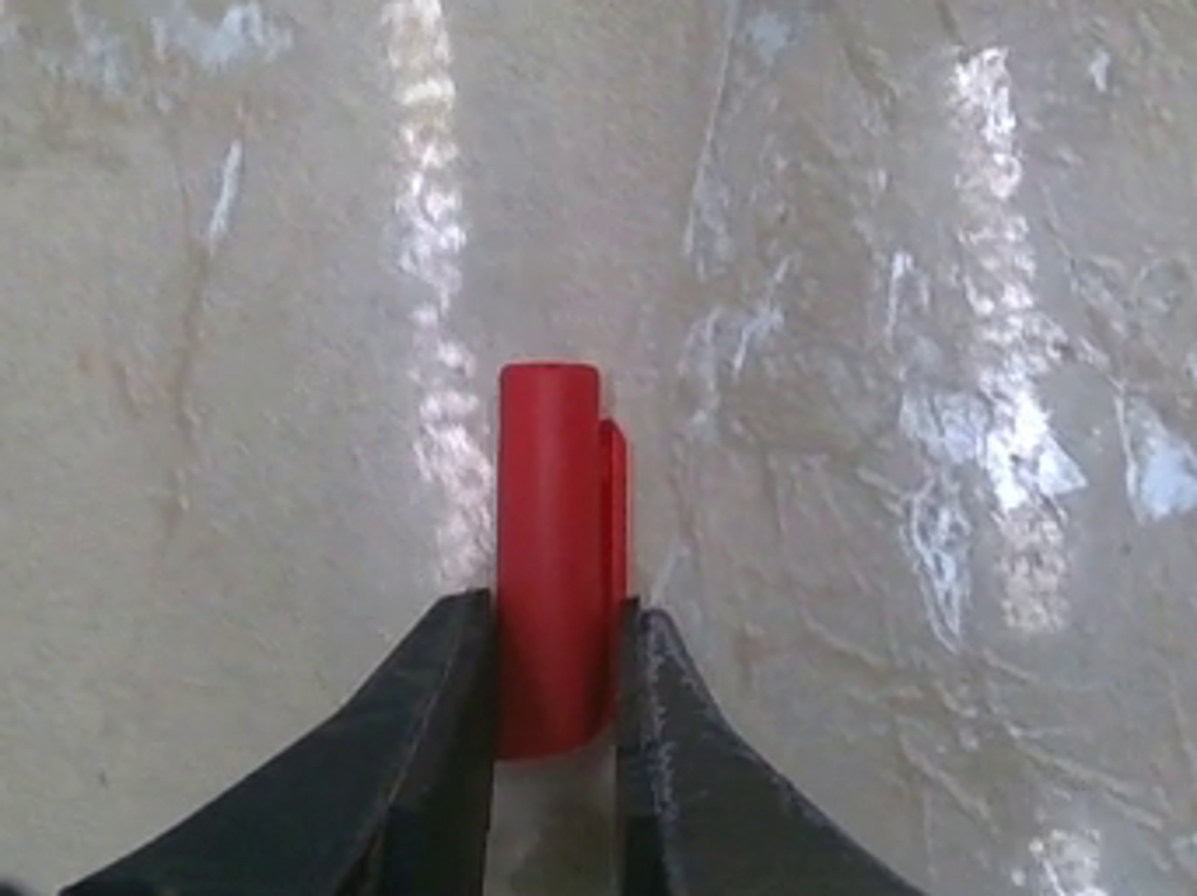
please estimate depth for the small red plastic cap 14.0 cm
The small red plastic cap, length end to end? 3.9 cm
